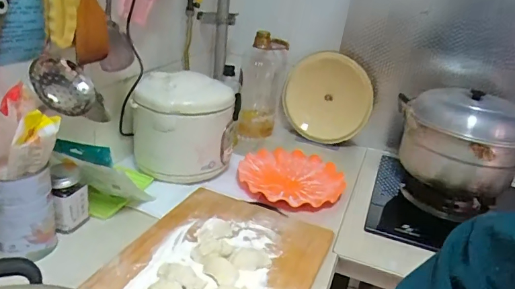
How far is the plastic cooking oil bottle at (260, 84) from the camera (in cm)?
122.0
